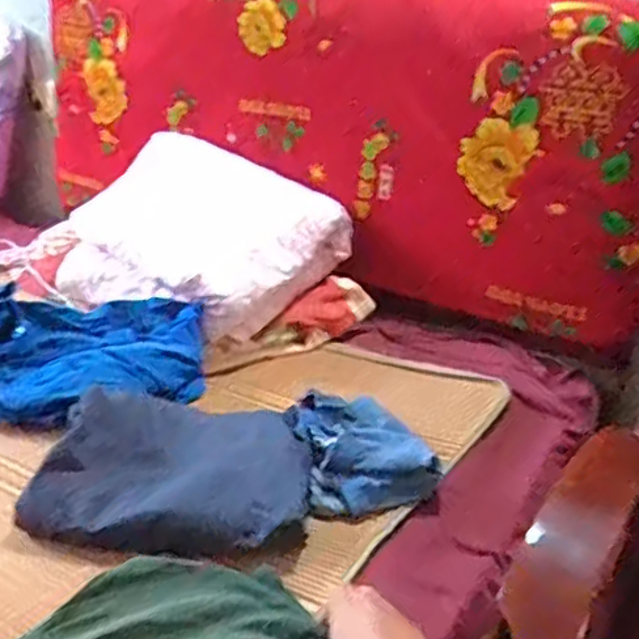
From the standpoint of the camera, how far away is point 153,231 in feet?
4.002

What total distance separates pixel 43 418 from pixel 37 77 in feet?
3.703

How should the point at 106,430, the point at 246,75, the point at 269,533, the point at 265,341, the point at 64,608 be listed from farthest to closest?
1. the point at 246,75
2. the point at 265,341
3. the point at 106,430
4. the point at 269,533
5. the point at 64,608

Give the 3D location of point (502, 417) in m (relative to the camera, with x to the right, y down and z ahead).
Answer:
(0.263, 0.140, 1.054)

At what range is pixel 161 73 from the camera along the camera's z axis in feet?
4.745

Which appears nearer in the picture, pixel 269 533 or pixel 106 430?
pixel 269 533

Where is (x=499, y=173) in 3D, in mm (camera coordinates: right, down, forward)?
(286, -232, 1156)

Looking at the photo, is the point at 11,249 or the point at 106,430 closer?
the point at 106,430

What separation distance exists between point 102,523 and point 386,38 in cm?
86.7

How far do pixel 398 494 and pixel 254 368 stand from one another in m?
0.412

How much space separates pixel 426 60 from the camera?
1.139m

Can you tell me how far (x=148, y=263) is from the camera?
1.185 meters

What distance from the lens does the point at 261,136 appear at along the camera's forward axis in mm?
1392

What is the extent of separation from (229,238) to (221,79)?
37.7 cm

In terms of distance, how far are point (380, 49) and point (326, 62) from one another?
0.121 m

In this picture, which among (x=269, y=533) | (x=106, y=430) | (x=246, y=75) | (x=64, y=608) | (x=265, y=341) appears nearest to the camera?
(x=64, y=608)

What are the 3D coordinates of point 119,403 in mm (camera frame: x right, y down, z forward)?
(-229, 97, 840)

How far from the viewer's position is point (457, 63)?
1119 millimetres

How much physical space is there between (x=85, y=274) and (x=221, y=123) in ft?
1.341

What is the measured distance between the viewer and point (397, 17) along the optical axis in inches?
45.82

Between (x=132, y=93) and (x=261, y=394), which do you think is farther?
(x=132, y=93)

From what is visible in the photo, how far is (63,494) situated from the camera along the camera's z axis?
0.751 m

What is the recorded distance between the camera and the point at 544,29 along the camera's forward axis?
1062mm
